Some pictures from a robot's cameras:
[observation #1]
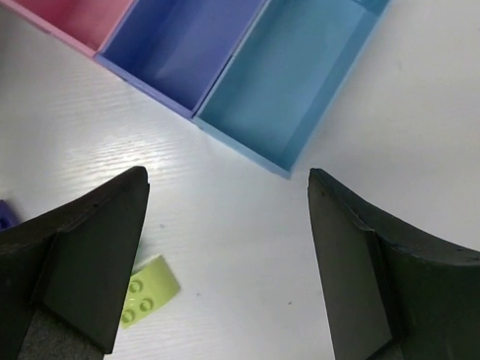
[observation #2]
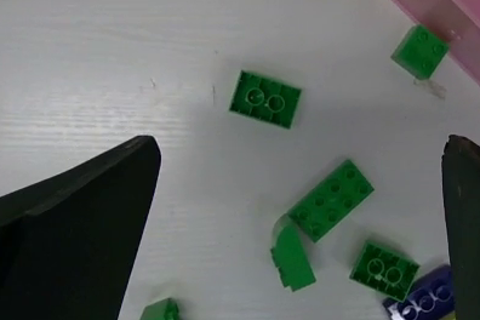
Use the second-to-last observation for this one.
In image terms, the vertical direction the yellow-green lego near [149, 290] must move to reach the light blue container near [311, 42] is up.
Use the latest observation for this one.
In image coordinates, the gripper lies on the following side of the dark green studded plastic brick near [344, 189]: left.
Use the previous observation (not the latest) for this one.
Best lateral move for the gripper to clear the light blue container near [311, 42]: left.
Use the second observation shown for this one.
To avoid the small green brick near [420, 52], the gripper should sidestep left.
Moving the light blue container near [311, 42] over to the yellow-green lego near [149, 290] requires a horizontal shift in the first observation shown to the left.
